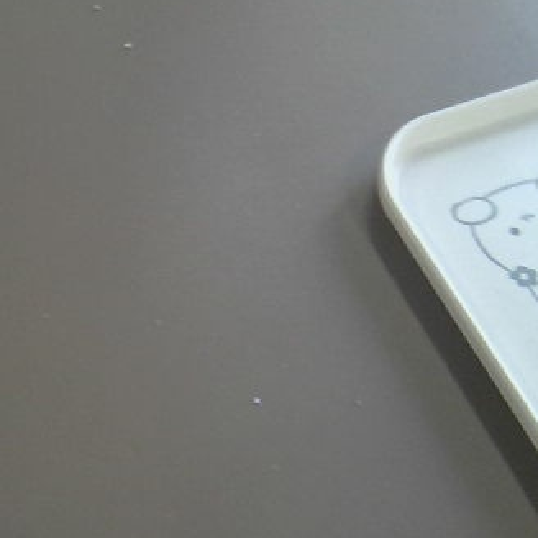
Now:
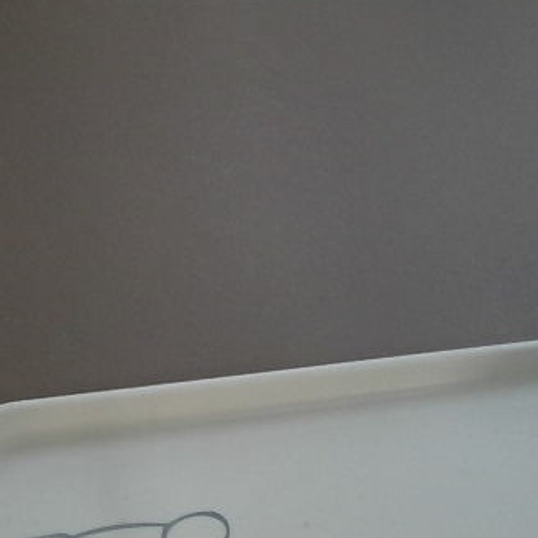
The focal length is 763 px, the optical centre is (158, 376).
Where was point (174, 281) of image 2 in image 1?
[468, 41]
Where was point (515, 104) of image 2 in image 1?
out of view
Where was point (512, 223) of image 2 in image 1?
out of view
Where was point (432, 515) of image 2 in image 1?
out of view
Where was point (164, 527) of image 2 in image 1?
[536, 181]
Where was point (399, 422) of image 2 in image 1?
out of view
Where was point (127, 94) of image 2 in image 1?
out of view
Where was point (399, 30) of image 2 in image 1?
out of view
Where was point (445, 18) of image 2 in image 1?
out of view
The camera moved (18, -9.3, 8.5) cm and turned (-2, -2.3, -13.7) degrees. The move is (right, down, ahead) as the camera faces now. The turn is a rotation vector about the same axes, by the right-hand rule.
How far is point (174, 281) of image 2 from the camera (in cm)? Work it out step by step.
Match in image 1: (468, 41)
Lens distortion: small
Without the rotation = (468, 41) rotated by (2, 2.3, 13.7) degrees = (586, 92)
Disparity in x = 586 - 174 = 412 px
Pixels from centre = 586 - 158 = 428 px
Depth = (focal length · move right - pixels from centre · move ahead) / disparity = (763 · 18 - 428 · 8.5) / 412 = (13734 - 3638) / 412 = 10096 / 412 = 24.5 cm
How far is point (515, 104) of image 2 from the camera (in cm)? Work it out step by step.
Match in image 1: out of view, so can't triangulate
Estimated depth ≈ 28.7 cm
